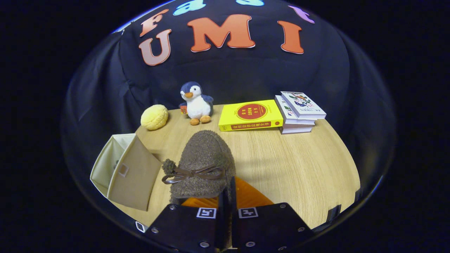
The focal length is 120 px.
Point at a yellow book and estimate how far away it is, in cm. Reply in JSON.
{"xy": [250, 115], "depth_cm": 47.2}
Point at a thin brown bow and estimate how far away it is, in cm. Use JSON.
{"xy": [191, 174], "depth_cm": 11.9}
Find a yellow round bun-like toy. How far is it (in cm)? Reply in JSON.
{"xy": [154, 116], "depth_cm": 50.2}
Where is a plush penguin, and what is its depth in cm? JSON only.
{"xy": [195, 103], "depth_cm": 50.9}
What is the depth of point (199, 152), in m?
0.15
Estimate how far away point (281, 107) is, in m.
0.48
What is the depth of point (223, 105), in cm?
67.3
